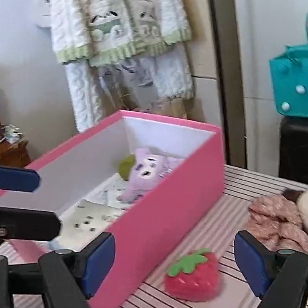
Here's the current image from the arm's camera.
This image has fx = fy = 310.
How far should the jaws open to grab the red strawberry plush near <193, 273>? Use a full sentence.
The red strawberry plush near <193, 273> is roughly 6.3 cm across.
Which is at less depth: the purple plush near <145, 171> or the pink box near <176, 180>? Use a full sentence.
Of the purple plush near <145, 171> and the pink box near <176, 180>, the camera is closer to the pink box.
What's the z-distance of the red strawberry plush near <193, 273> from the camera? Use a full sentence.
The red strawberry plush near <193, 273> has a depth from the camera of 31.9 cm.
